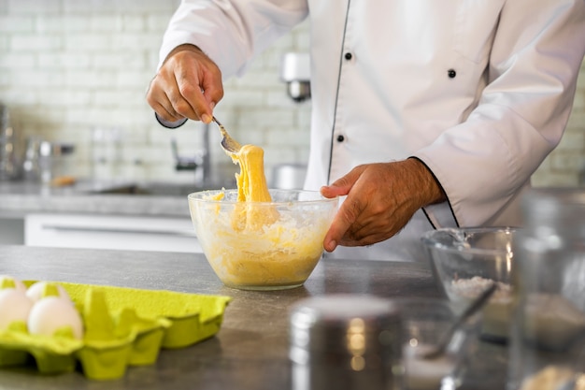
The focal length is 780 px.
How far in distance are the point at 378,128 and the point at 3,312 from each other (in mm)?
1061

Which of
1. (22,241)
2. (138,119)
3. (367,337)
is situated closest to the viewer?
(367,337)

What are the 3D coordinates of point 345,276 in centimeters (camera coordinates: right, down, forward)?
(9, 14, 132)

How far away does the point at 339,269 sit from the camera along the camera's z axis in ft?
4.53

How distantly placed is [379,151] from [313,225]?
560 mm

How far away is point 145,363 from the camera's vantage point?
2.74 feet

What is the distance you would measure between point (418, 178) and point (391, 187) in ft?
0.30

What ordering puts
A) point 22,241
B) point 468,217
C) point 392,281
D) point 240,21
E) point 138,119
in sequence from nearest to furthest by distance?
1. point 392,281
2. point 468,217
3. point 240,21
4. point 22,241
5. point 138,119

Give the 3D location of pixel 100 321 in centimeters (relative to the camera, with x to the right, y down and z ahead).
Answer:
(-21, 13, 83)

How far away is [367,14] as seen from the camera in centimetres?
175

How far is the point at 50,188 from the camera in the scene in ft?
9.91

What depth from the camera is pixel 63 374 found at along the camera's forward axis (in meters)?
0.81

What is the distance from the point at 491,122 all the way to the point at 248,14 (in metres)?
0.70

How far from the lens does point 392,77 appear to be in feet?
5.60

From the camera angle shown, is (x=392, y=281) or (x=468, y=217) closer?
(x=392, y=281)

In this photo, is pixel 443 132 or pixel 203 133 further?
pixel 203 133

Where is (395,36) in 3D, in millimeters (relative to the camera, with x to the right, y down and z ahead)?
(229, -350, 1727)

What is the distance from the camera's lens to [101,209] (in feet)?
8.79

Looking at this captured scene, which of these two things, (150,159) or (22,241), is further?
(150,159)

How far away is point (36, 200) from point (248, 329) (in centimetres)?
195

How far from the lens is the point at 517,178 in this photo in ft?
5.13

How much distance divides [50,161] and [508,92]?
2246mm

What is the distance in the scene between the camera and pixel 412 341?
2.56ft
